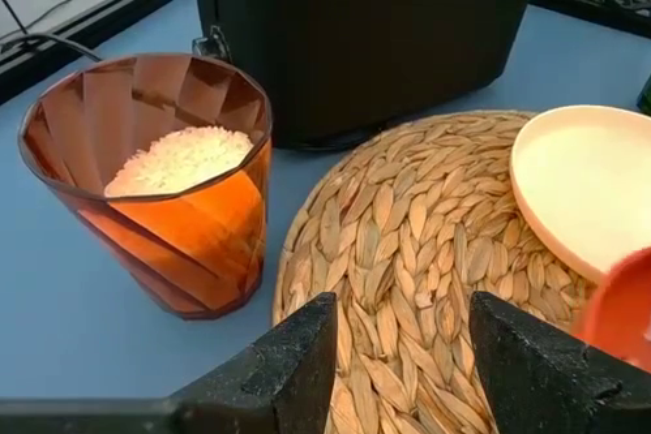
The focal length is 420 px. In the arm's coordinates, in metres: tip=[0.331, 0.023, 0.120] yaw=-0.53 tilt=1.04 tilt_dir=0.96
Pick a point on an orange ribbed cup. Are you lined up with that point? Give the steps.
Orange ribbed cup: pixel (162, 183)
Spot straight below the gripper: (364, 430)
Offset right in the image ≈ -0.101 m
Offset up in the image ≈ 0.086 m
Image right, in the arm's axes = (cos(yaw), sin(yaw)) = (cos(-0.53), sin(-0.53)) = (0.863, -0.506)
Image up, in the arm's axes = (-sin(yaw), cos(yaw)) = (0.506, 0.863)
Move = offset right × image right + offset up × image up = -0.101 × (0.863, -0.506) + 0.086 × (0.506, 0.863) = (-0.044, 0.125) m
Goal = tip + move = (0.331, 0.023) + (-0.044, 0.125) = (0.287, 0.148) m
Length of the move = √((-0.044)² + 0.125²) = 0.133 m
Lined up (within 0.02 m)? 0.133 ≥ 0.02, so no
